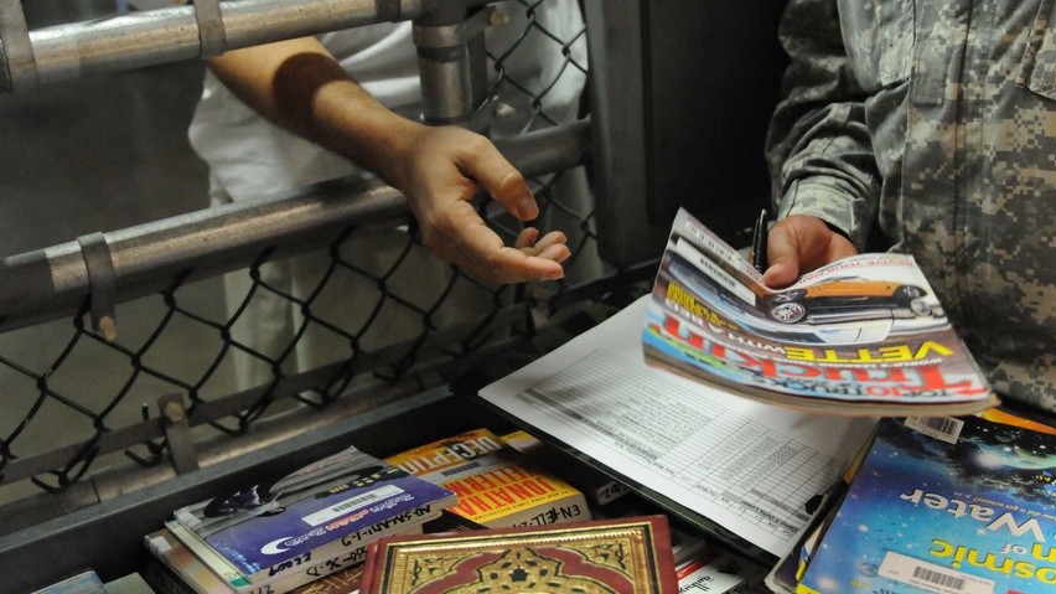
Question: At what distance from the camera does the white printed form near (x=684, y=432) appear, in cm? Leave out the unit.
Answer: 115.4

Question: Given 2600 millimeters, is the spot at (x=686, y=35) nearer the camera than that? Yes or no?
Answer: yes

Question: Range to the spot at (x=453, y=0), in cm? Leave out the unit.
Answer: 119.9

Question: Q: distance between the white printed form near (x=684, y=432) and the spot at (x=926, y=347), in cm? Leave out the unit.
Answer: 20.7

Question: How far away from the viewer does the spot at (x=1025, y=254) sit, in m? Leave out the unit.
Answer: 1.176

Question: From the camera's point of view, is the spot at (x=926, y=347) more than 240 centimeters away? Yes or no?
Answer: no

